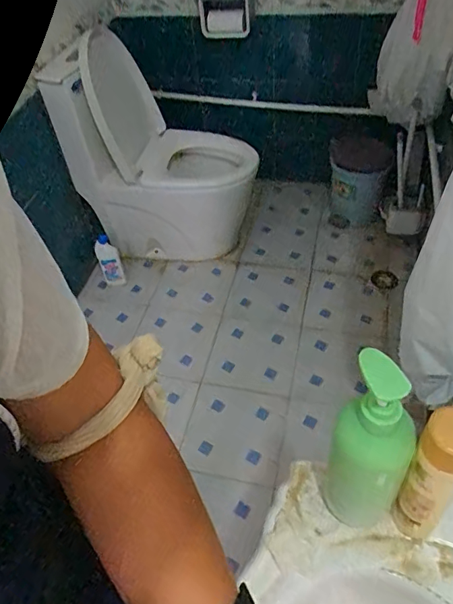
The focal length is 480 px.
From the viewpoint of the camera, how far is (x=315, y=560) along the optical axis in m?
0.521

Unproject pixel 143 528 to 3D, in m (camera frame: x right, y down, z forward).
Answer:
(-0.059, 0.163, 0.341)

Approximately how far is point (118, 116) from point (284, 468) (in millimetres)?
1395

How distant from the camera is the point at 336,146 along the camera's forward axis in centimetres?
186.3

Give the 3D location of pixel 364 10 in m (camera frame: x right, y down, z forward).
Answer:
(0.442, -0.934, 1.523)

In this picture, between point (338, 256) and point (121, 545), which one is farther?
point (338, 256)

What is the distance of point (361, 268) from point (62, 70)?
4.426 ft

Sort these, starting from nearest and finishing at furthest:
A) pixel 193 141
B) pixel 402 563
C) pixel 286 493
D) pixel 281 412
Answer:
pixel 402 563, pixel 286 493, pixel 281 412, pixel 193 141

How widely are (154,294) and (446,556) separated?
60.20 inches

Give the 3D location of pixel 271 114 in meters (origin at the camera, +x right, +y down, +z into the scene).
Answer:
(0.194, -0.809, 2.055)

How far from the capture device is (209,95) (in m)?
2.013

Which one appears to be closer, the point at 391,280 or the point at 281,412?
the point at 281,412

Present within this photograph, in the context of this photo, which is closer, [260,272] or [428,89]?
[428,89]

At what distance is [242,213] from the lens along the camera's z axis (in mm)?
1984

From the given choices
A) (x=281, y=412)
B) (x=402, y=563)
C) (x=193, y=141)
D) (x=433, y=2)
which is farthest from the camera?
(x=193, y=141)

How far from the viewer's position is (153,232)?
187.4 cm

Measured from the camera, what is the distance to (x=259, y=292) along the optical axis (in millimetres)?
1845

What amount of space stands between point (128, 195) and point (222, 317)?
22.81 inches

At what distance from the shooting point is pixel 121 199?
5.945ft

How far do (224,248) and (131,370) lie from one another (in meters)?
1.642

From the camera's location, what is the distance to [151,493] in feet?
1.135

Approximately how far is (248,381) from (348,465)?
1134mm

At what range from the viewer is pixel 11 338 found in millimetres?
273
